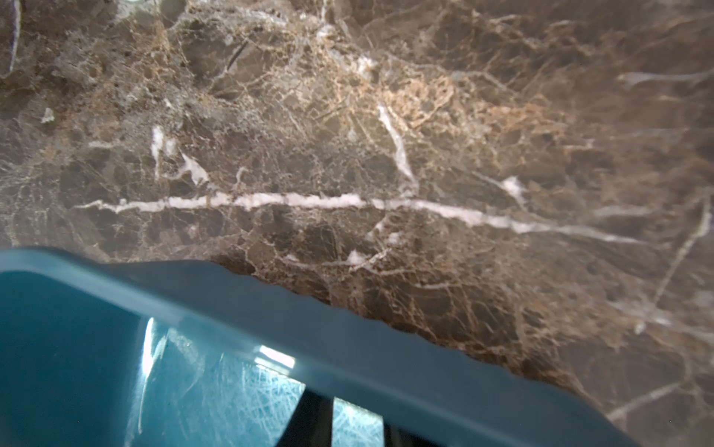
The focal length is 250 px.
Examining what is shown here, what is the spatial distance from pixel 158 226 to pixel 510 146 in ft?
0.589

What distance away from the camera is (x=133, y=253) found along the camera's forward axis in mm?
141

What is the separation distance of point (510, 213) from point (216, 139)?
5.67 inches

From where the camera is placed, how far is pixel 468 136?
0.350 ft

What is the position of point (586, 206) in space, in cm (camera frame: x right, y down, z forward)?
(9.2, -0.6, 9.8)

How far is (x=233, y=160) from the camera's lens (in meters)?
0.129

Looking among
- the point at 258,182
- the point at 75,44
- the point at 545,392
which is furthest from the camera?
the point at 75,44

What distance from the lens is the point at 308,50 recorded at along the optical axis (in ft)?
0.397

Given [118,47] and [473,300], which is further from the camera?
[118,47]

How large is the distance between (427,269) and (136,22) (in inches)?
7.97

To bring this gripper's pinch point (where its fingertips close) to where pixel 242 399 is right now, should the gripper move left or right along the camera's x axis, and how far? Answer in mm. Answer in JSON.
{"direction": "left", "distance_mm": 55}

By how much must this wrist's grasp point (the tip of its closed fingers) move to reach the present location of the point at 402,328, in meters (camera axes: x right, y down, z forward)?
(0.021, -0.007, 0.016)

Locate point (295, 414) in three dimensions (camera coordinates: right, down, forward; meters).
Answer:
(-0.016, 0.047, 0.067)

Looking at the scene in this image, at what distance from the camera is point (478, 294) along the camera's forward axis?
0.106 m

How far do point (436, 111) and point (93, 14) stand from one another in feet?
0.677

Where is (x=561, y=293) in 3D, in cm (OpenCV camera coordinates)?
(8.3, 2.6, 10.0)

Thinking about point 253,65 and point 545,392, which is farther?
point 253,65

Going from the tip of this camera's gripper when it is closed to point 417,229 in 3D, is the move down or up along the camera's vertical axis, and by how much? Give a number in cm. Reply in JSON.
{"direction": "up", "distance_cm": 4.8}

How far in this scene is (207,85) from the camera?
132mm

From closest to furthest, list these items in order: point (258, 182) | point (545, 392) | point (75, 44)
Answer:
point (545, 392) < point (258, 182) < point (75, 44)

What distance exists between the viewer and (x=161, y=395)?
131mm

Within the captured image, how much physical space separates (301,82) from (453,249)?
10.2 centimetres

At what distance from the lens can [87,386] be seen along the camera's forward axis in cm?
11.4

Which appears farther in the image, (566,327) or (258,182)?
(258,182)

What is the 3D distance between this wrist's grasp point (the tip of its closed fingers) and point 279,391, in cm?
5.0

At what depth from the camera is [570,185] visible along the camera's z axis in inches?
3.91
